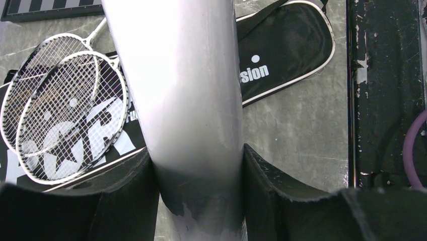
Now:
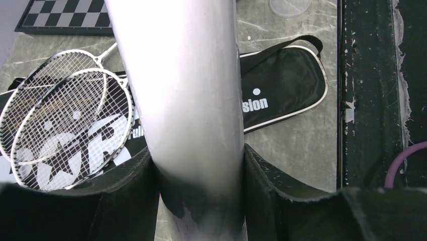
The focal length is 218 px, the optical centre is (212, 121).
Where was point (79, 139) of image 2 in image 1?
[78, 126]
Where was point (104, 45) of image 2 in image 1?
[92, 26]
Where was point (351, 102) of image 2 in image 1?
[364, 60]
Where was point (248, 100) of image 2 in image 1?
[247, 69]
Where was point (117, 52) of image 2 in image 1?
[106, 34]
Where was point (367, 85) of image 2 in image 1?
[382, 38]
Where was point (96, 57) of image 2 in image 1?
[85, 40]
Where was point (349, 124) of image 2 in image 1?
[362, 85]
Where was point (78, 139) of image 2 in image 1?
[77, 126]
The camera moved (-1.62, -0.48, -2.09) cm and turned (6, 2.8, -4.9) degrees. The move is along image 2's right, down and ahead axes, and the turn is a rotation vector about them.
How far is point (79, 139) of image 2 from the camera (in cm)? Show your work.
Same point in image 1: (78, 126)
Lens distortion: small
With the camera's turn undone = (78, 126) rotated by (-6, -2.8, 4.9) degrees = (61, 137)
Parallax in x = 61 - 79 = -18 px
Pixels from centre = 61 - 212 = -151 px
Depth = (focal length · move right - pixels from centre · move ahead) / parallax = (218 · (-1.62) - (-151) · (-2.09)) / (-18) = (-353.16 - 315.59) / (-18) = -668.75 / (-18) = 37.2 cm
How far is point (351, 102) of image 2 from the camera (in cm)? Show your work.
Same point in image 1: (364, 60)
Lens distortion: small
With the camera's turn undone = (364, 60) rotated by (-6, -2.8, 4.9) degrees = (349, 97)
Parallax in y = 97 - 102 = -5 px, too small to triangulate
Depth ≈ 29.3 cm
